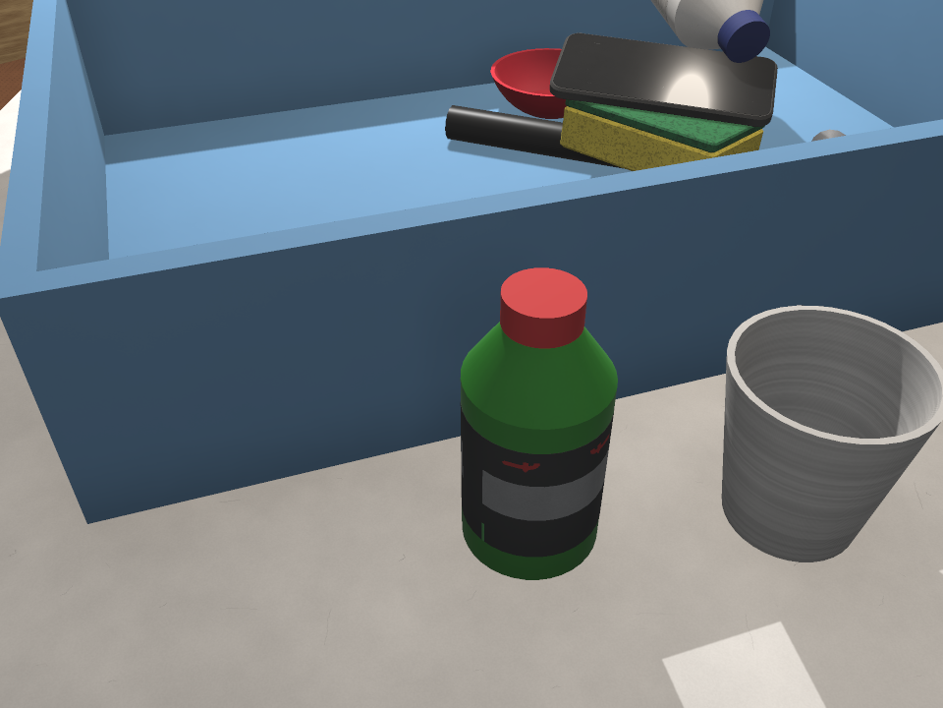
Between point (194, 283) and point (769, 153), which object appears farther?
point (769, 153)

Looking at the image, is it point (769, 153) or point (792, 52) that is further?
point (792, 52)

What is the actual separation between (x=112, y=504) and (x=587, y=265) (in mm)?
230

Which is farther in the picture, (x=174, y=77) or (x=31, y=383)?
(x=174, y=77)

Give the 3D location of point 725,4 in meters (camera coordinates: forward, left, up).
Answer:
(0.571, -0.163, 0.224)

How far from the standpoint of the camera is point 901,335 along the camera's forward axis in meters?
0.356

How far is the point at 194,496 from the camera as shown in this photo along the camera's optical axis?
0.396 m

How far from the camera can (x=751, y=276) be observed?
42.6 cm

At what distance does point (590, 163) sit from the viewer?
636mm

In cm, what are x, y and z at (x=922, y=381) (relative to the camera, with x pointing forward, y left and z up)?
(34.7, -17.6, -1.1)

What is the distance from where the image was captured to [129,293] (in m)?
0.326

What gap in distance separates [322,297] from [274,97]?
1.298ft

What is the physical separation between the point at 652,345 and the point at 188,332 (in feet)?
0.710

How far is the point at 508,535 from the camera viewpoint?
349 mm

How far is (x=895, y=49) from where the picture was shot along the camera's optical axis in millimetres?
664

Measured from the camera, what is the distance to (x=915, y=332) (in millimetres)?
490

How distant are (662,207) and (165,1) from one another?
428mm
